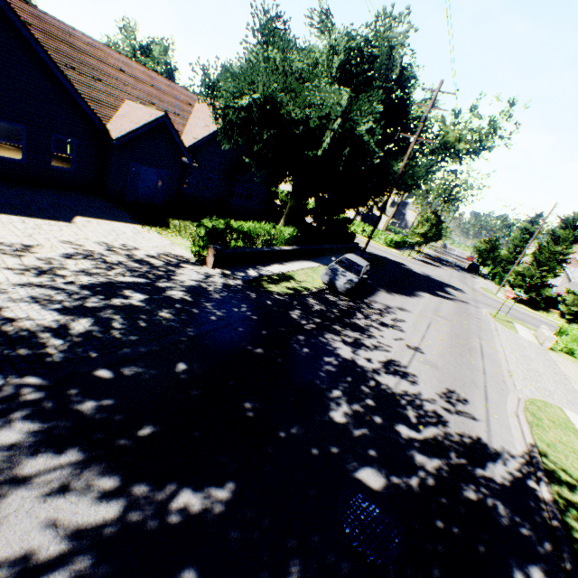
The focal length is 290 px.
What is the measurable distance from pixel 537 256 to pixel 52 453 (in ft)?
147

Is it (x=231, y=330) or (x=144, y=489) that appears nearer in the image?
(x=144, y=489)

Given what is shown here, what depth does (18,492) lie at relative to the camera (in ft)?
11.9

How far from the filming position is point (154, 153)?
676 inches

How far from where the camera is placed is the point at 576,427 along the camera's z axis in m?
10.4

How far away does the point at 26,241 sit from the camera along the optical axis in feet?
30.1

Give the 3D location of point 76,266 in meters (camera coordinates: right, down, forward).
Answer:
(-6.50, -0.68, 8.83)

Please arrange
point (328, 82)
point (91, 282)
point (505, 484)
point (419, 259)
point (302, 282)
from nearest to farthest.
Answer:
point (505, 484)
point (91, 282)
point (302, 282)
point (328, 82)
point (419, 259)

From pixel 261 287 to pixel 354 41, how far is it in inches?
620

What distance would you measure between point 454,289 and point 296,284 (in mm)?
22578

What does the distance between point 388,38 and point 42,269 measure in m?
20.5

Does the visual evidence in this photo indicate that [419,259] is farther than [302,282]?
Yes

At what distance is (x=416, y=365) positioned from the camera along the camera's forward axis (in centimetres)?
1077

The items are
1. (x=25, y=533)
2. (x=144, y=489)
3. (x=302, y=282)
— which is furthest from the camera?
(x=302, y=282)

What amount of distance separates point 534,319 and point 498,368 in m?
22.6

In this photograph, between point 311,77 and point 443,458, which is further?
point 311,77

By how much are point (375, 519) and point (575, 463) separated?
7.69m

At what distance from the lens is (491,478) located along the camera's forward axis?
6781mm

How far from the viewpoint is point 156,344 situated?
6.89 metres

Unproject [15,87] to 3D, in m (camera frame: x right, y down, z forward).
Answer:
(-11.60, -8.57, 12.27)

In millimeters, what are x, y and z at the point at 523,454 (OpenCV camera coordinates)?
(6532, 4619, 8055)

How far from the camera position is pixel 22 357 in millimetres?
5328

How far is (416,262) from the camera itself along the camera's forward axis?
38.8 m
